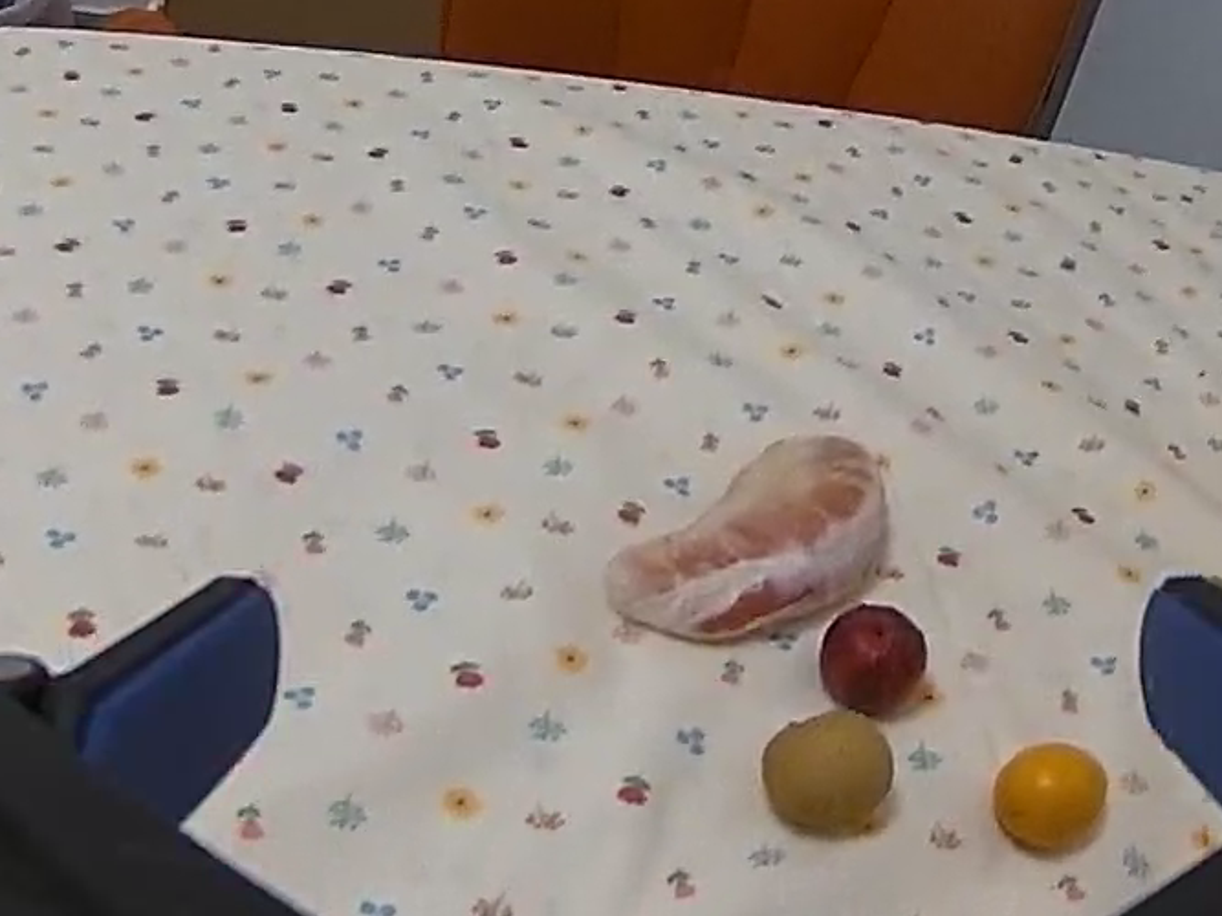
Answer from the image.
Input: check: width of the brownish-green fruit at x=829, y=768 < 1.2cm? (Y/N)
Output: N.
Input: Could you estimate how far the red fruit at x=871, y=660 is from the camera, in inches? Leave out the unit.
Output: 12.1
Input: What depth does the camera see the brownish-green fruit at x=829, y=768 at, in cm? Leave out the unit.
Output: 27.1
